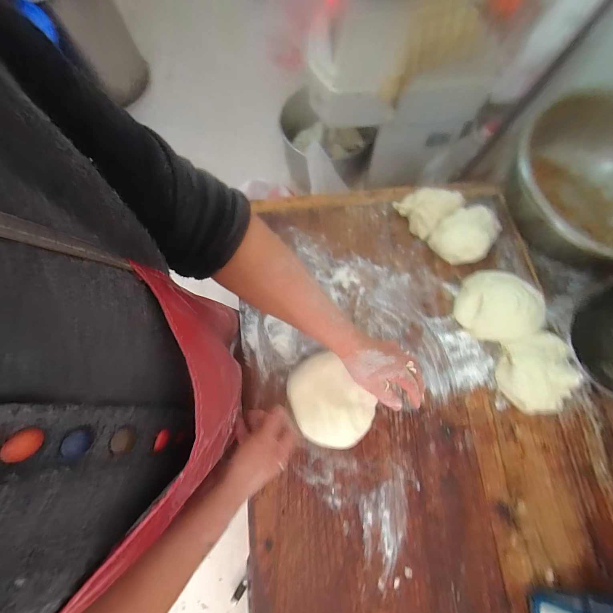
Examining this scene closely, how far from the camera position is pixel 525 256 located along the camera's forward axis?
538 millimetres

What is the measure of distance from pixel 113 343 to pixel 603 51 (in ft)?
3.89

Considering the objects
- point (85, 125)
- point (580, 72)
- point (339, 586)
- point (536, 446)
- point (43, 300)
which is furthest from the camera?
point (580, 72)

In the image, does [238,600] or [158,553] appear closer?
[158,553]

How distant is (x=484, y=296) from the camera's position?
1.517 ft

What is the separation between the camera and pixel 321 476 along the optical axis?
45.1cm

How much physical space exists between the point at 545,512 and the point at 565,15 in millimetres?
1065

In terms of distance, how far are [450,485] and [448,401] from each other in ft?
0.44

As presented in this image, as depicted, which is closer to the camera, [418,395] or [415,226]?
[418,395]

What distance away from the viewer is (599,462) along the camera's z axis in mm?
461

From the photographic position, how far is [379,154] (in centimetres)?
104.2

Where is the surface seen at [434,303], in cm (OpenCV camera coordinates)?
(24.4, -0.5, 51.9)

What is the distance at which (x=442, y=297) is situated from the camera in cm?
52.0

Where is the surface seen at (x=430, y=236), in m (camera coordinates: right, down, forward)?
(0.242, -0.137, 0.529)

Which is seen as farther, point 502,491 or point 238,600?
point 238,600

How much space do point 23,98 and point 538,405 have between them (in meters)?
0.63

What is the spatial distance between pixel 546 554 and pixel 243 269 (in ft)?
2.08

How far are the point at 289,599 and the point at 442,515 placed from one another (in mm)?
271

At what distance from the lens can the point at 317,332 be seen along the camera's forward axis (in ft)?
1.07

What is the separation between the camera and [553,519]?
43.8 cm

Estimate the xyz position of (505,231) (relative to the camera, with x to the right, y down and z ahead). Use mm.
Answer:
(394, -149, 540)

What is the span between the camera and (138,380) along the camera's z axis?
16.8cm

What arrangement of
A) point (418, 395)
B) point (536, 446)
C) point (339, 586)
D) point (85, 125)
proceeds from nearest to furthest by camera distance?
point (85, 125) → point (418, 395) → point (339, 586) → point (536, 446)
